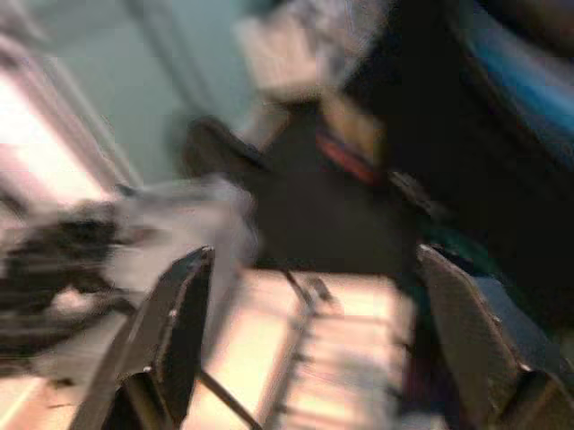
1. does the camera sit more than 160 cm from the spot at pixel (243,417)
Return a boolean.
false
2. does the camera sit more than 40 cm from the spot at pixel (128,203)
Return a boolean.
true
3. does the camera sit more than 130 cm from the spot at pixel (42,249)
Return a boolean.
false
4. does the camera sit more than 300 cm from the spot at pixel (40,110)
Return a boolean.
false
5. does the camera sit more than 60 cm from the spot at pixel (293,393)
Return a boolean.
true
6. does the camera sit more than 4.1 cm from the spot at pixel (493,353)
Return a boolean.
true
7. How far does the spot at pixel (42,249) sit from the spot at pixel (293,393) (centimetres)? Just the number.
71.4
